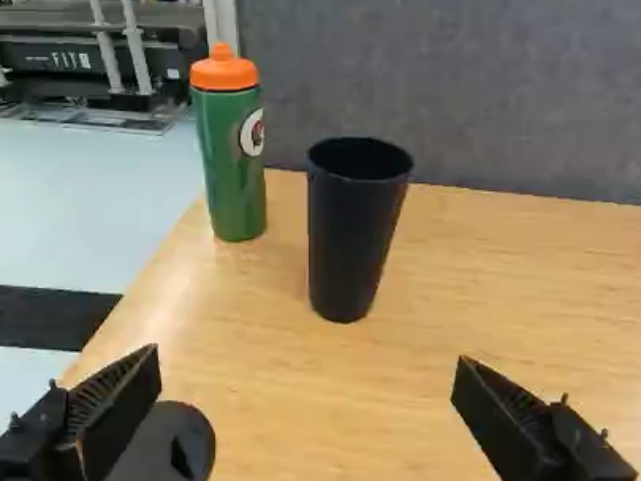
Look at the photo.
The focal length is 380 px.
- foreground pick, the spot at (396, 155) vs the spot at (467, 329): The spot at (396, 155).
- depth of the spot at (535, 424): 13cm.
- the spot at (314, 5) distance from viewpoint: 56cm.
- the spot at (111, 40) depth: 232cm.
